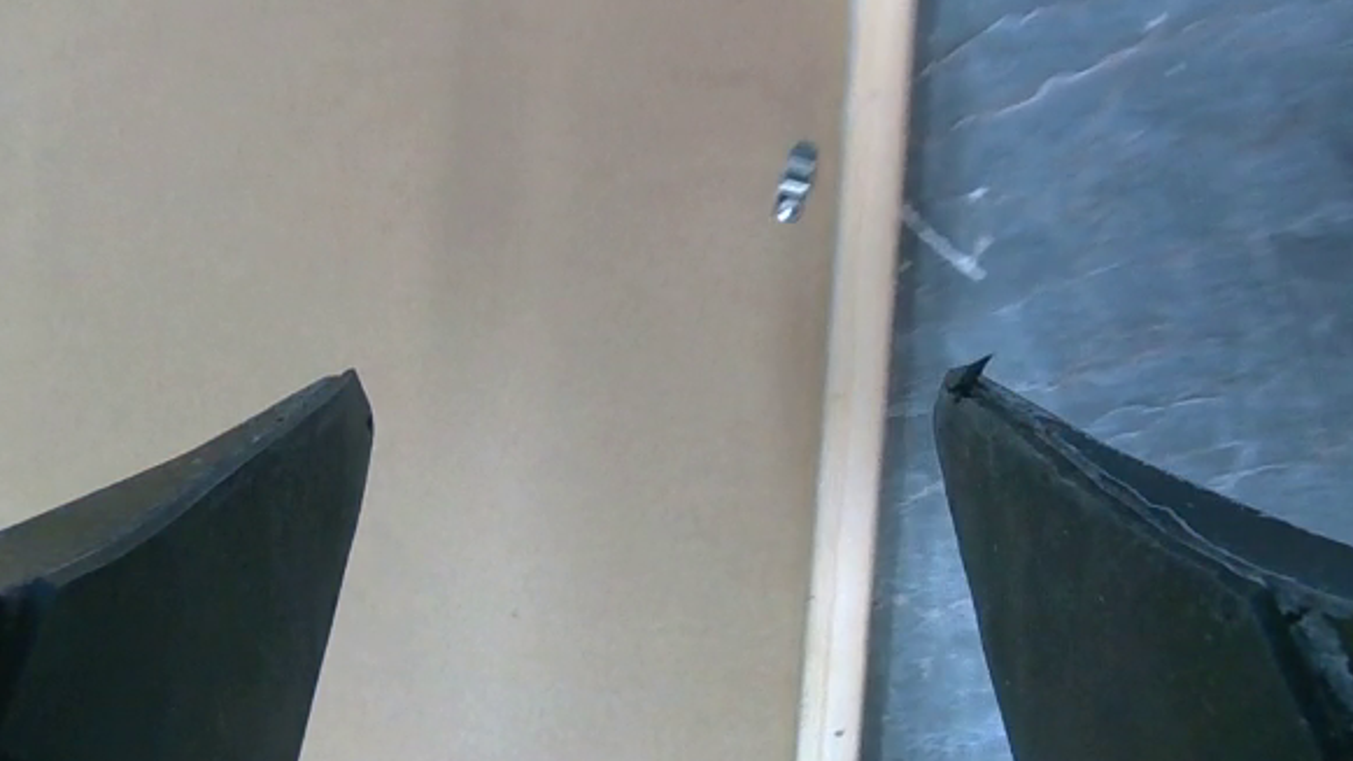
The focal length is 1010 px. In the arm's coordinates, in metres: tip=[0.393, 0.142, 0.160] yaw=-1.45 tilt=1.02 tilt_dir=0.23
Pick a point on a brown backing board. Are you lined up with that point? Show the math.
Brown backing board: at (271, 180)
Going straight down, the gripper lands at: (738, 400)
Offset right in the image: about -0.150 m
Offset up in the image: about 0.070 m
Image right, in the arm's axes = (cos(yaw), sin(yaw)) = (cos(-1.45), sin(-1.45)) = (0.121, -0.993)
Image up, in the arm's axes = (-sin(yaw), cos(yaw)) = (0.993, 0.121)
Move = offset right * image right + offset up * image up = -0.150 * (0.121, -0.993) + 0.070 * (0.993, 0.121) = (0.051, 0.157) m
Goal = tip + move = (0.393, 0.142) + (0.051, 0.157) = (0.444, 0.299) m
Length of the move = sqrt(0.051^2 + 0.157^2) = 0.165 m
Lined up (within 0.02 m)? 0.165 >= 0.02, so no
